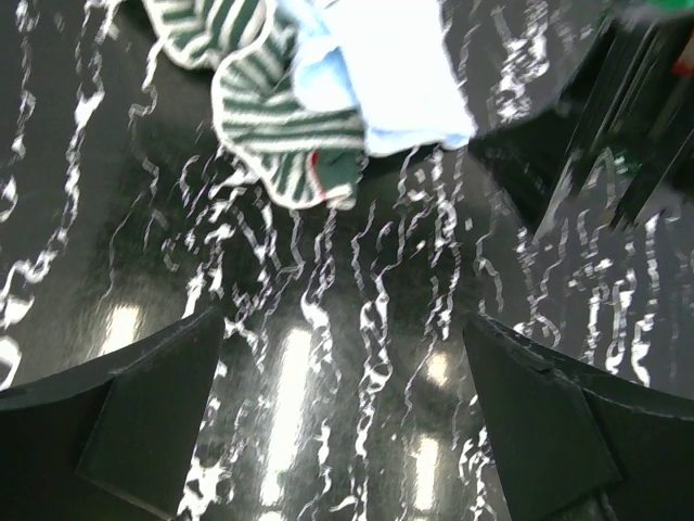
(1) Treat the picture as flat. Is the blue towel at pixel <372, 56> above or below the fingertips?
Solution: The blue towel at pixel <372, 56> appears above the fingertips in the picture.
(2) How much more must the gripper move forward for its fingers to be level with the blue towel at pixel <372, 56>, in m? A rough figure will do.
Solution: Looks like 0.24 metres.
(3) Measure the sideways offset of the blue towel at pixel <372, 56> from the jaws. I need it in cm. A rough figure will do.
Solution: 2 centimetres to the right or so.
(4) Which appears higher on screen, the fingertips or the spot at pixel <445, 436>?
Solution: In the photo, the fingertips appear higher than the spot at pixel <445, 436>.
